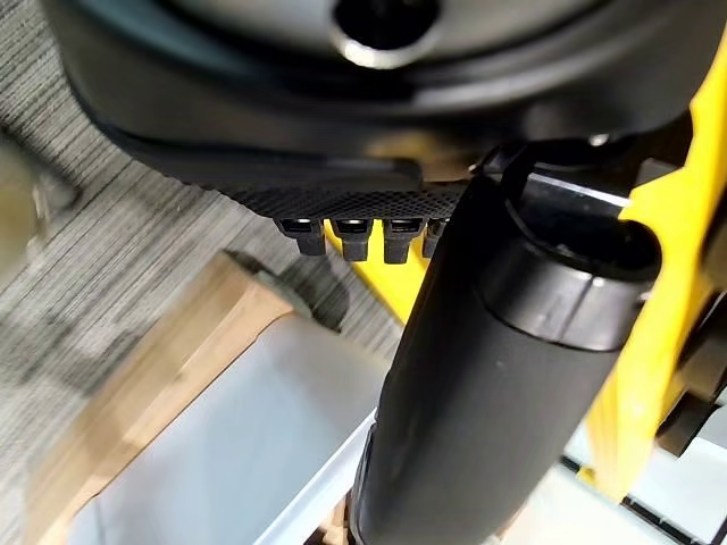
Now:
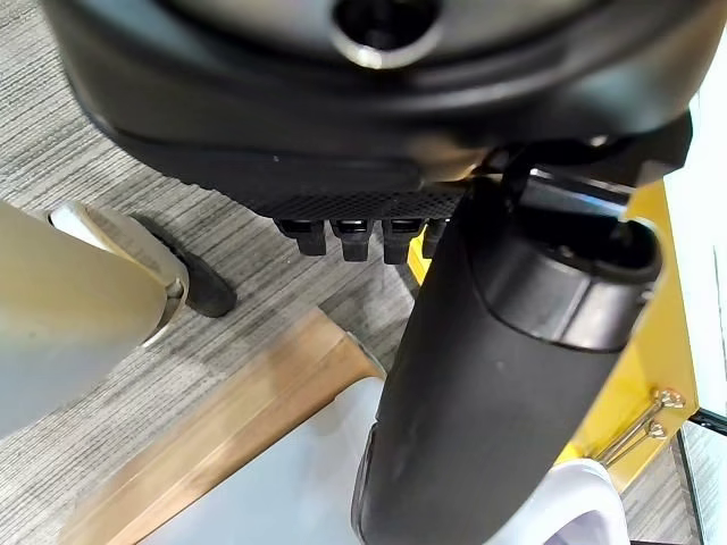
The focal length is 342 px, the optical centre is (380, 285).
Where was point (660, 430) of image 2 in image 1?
hidden
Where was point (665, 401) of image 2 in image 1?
hidden
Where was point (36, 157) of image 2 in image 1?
out of view
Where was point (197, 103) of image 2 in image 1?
on the gripper
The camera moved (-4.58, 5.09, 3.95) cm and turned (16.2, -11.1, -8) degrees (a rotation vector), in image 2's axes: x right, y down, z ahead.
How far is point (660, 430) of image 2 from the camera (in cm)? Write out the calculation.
In image 1: hidden, so can't triangulate
Depth: about 74.7 cm
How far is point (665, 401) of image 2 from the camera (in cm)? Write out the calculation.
In image 1: hidden, so can't triangulate
Depth: about 76.0 cm
